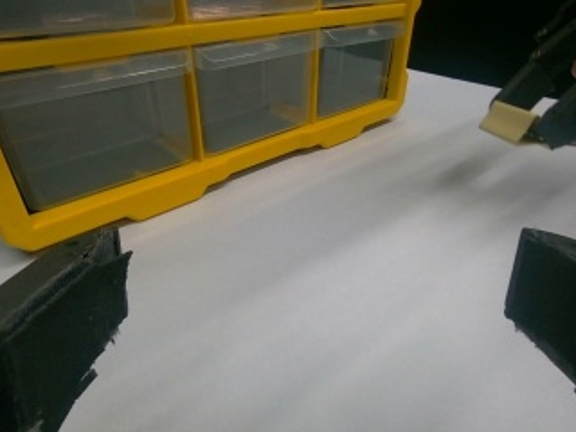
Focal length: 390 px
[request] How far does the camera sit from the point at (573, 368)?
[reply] 2.5 inches.
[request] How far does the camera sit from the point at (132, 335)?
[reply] 7.6 inches.
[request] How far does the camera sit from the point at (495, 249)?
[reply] 10.2 inches.
